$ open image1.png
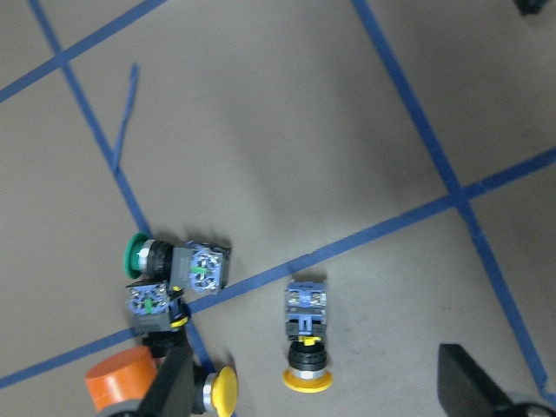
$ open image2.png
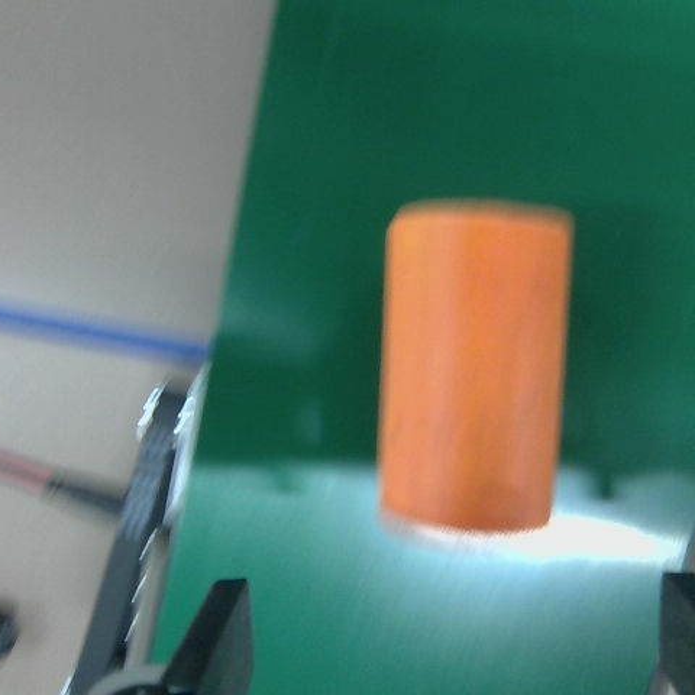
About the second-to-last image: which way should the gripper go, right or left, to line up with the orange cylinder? left
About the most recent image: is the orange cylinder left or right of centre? right
